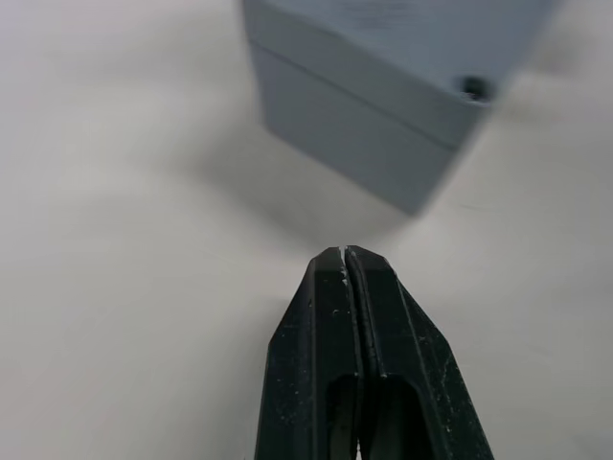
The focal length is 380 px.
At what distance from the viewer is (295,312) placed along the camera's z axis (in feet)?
0.222

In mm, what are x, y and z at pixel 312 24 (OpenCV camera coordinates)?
(2, -53, 97)

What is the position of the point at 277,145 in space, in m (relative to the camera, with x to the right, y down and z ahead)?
(-0.012, -0.034, 0.155)

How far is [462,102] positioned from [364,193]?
2.41 inches

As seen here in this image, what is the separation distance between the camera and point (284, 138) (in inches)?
6.01

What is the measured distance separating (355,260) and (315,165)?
80 mm

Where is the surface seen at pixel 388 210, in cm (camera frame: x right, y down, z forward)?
(3.1, -0.7, 14.2)

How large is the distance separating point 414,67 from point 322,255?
0.051m

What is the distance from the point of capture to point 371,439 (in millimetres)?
62

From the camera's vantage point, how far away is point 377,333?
0.061 meters

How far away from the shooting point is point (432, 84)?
89mm

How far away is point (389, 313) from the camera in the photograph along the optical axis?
0.065 metres

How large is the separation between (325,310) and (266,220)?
0.266 feet

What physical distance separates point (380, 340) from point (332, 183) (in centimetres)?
9.4

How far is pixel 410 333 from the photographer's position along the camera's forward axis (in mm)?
63

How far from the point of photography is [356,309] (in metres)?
0.068

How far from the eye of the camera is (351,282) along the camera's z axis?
0.243ft
